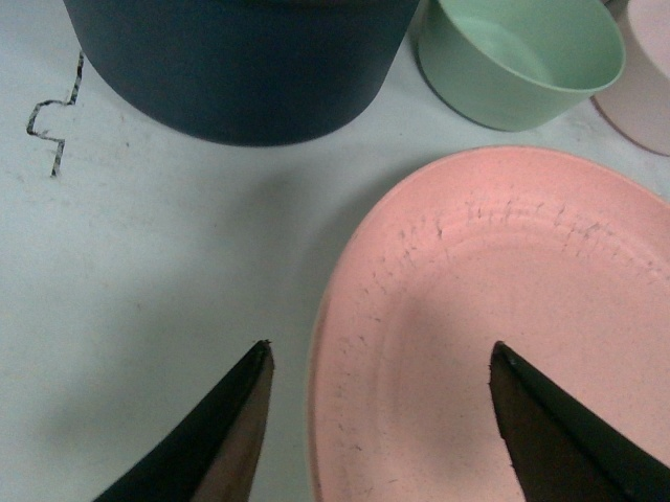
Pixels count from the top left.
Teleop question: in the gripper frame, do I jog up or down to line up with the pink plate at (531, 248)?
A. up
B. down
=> B
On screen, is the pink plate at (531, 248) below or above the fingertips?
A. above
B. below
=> A
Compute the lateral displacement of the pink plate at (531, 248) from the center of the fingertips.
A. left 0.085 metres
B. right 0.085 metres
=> B
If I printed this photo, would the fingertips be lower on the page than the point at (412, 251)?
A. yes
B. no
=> A
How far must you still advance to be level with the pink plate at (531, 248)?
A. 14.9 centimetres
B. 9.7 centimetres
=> B
